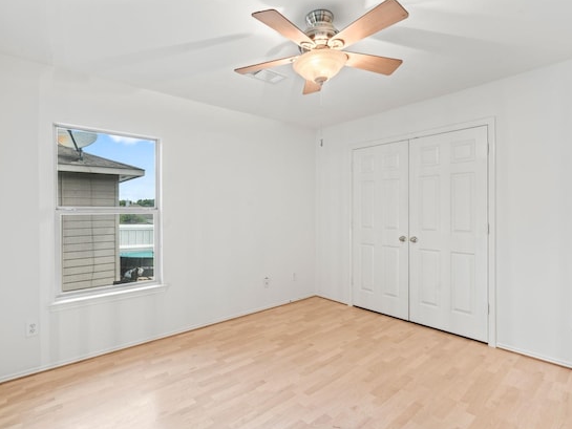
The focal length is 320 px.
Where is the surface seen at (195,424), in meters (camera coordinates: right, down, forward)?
(-0.55, 1.28, 1.98)

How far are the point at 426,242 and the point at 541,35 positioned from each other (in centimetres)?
206

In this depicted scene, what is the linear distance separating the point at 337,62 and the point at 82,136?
2352 mm

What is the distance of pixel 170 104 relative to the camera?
131 inches

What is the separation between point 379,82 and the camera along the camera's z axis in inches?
119

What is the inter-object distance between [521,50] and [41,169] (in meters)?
3.89

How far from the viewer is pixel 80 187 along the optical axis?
9.51 feet

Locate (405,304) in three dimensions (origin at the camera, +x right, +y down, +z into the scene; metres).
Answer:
(1.38, 1.04, 3.78)

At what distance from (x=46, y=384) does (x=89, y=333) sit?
1.61ft

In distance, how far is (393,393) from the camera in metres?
2.30

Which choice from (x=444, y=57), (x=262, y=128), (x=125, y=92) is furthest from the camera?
(x=262, y=128)

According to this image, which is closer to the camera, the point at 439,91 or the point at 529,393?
the point at 529,393

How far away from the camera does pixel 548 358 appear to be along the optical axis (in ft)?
9.04

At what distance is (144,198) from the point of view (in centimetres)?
326

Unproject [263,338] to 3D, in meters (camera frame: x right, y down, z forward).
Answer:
(-0.22, 1.26, 3.29)

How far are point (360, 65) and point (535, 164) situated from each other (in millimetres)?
1878

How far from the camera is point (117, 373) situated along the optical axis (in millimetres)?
2573

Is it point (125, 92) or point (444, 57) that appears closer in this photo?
point (444, 57)

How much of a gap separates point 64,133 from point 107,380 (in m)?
2.08

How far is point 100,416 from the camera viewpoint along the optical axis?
6.68 feet

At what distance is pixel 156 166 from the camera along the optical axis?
3329 millimetres

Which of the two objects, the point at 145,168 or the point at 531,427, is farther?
the point at 145,168

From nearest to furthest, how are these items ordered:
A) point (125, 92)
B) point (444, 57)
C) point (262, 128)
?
point (444, 57), point (125, 92), point (262, 128)
